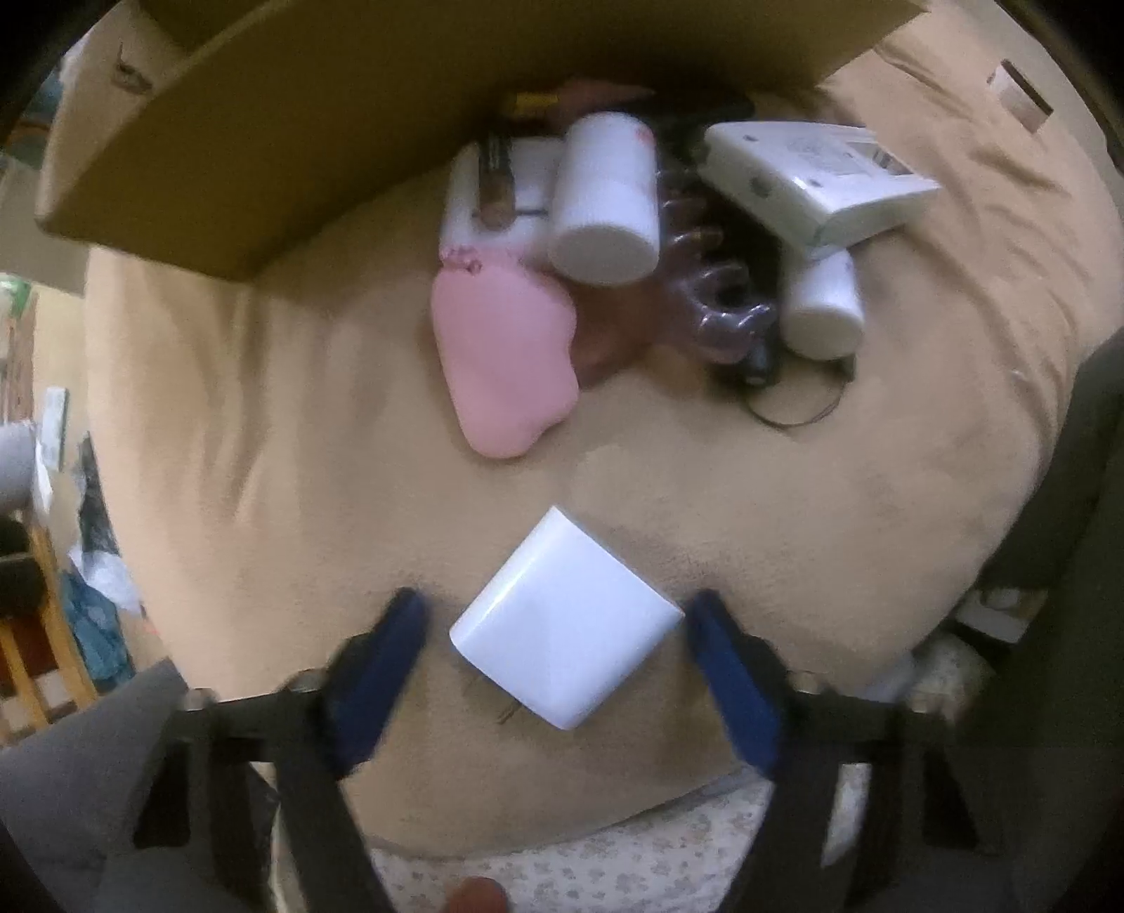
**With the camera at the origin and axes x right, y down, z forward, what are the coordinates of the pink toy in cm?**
(-1.3, -4.0, 10.5)

